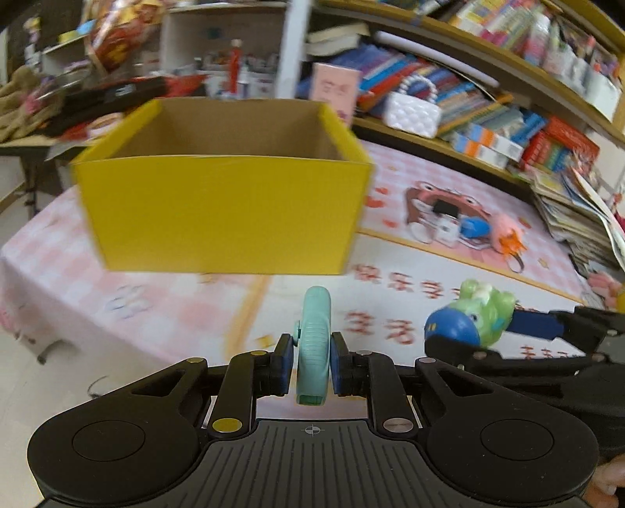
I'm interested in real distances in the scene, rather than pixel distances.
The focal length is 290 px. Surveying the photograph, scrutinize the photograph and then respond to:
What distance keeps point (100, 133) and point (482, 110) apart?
0.85m

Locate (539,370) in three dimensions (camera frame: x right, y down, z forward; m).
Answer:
(0.094, 0.042, 0.090)

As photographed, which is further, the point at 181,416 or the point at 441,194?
the point at 441,194

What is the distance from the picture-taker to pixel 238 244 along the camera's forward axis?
0.23 meters

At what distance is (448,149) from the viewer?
22.83 inches

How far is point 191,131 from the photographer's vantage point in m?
0.34

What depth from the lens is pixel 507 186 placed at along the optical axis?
590 millimetres

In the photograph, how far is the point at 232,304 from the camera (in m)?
0.23

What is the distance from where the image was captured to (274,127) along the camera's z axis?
356 millimetres

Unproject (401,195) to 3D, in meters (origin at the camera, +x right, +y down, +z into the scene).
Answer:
(0.135, -0.115, 0.431)

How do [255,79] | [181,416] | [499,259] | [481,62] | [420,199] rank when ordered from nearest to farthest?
[181,416] → [499,259] → [420,199] → [481,62] → [255,79]

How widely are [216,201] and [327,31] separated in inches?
22.63

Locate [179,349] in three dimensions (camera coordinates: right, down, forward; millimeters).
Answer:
(-102, 60, 196)

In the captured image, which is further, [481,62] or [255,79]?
[255,79]

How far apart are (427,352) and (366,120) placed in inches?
23.14

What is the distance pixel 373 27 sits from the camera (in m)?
0.51

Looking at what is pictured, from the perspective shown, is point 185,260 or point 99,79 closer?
point 185,260

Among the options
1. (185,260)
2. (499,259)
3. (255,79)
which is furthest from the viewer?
(255,79)

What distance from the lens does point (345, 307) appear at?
0.831ft

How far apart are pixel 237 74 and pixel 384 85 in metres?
0.35

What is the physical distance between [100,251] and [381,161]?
1.591 feet

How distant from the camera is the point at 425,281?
0.30 meters

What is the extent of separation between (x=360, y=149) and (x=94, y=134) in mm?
562
